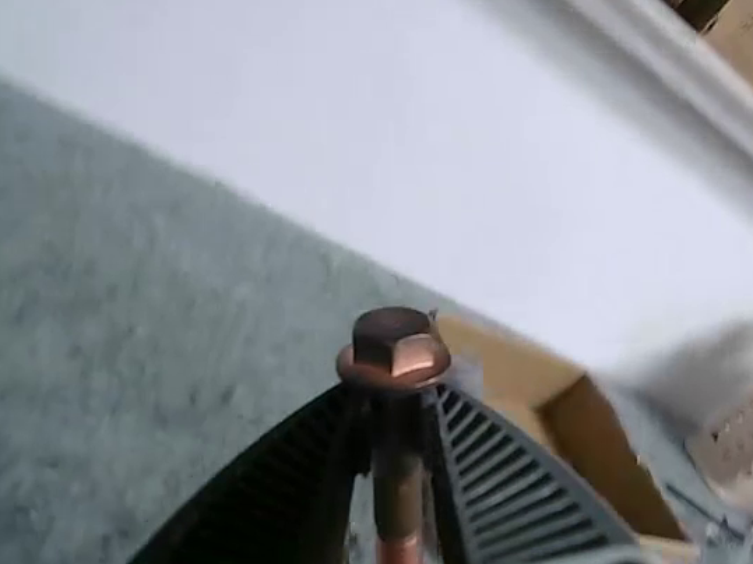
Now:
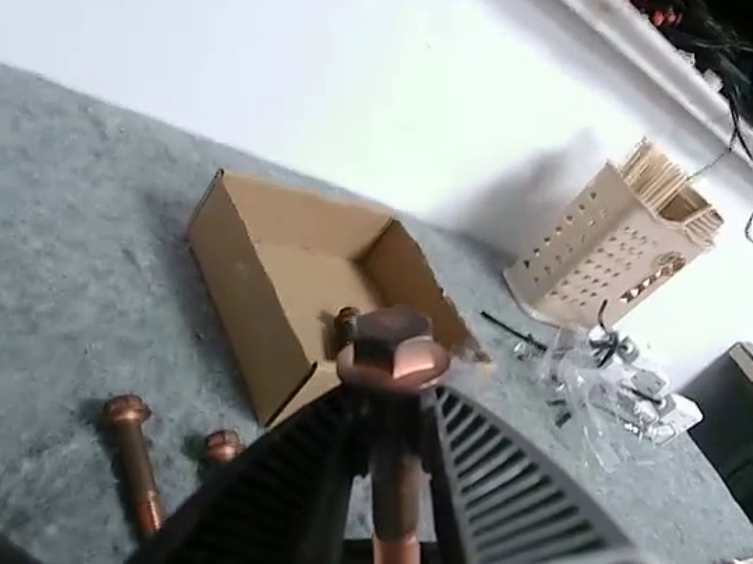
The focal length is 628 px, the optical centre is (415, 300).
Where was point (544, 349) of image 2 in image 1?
[740, 538]
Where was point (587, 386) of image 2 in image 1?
out of view
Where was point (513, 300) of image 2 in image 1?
[698, 476]
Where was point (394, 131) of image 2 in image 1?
[585, 286]
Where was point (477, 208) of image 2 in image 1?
[661, 370]
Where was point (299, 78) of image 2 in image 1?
[502, 232]
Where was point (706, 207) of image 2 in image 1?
out of view
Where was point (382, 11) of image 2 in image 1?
[588, 177]
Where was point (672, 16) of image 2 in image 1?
out of view
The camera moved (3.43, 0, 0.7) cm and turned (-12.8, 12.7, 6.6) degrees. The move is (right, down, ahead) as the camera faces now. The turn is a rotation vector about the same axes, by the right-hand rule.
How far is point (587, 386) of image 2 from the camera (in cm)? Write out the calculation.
In image 1: out of view, so can't triangulate
Depth ≈ 56.2 cm
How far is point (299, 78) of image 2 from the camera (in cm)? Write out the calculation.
In image 1: (502, 232)
Lens distortion: small
With the camera's turn undone = (502, 232) rotated by (12.8, -12.7, -6.6) degrees = (345, 82)
Disparity in x = 345 − 299 = 46 px
Pixels from centre = 345 − 415 = -70 px
Depth = (focal length × move right − pixels from centre × move ahead) ÷ disparity = (628 × 3.43 − (-70) × 0.7) ÷ 46 = (2154.04 − (-49)) ÷ 46 = 2203.04 ÷ 46 = 47.9 cm
